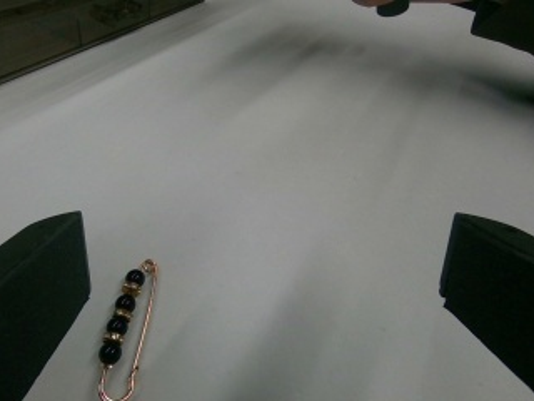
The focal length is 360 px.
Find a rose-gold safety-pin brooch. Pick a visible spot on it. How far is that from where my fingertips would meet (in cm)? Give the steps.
Where the fingertips would meet: at (262, 224), depth: about 11.4 cm
Rose-gold safety-pin brooch: at (117, 326), depth: about 13.1 cm
Ahead = object depth - fingertip depth = 13.1 - 11.4 = 1.7 cm
Right of the fingertips: about -5.1 cm
Down from the fingertips: about 3.8 cm
Straight-line distance = sqrt(ahead^2 + right^2 + down^2) = sqrt(1.7^2 + (-5.1)^2 + 3.8^2) = 6.6 cm
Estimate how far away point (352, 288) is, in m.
0.165
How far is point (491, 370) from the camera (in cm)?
14.9
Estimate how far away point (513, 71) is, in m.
0.363
